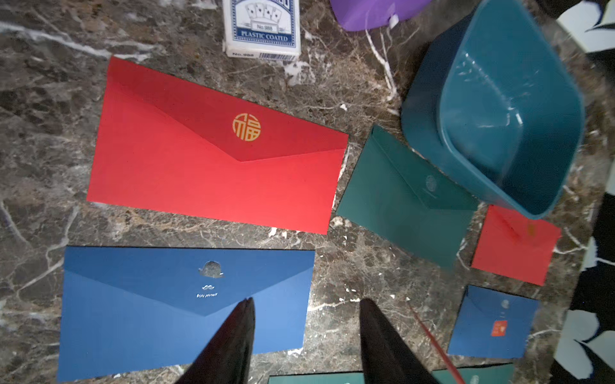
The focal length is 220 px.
To move the view from the navy envelope at (133,316) over to the white card pack, should the camera pan right or left? right
With y measured downward from the top of the image, whose center has the higher y number, the red envelope at (186,172) or the white card pack? the red envelope
Is the gripper's left side, from the camera's view, the side facing the red envelope at (186,172)? yes
Reading the scene right to left like a line of text, which comes first, the white card pack or the navy envelope at (133,316)? the white card pack
Because of the red envelope at (186,172), which side of the frame is the risky lane, left or right? left
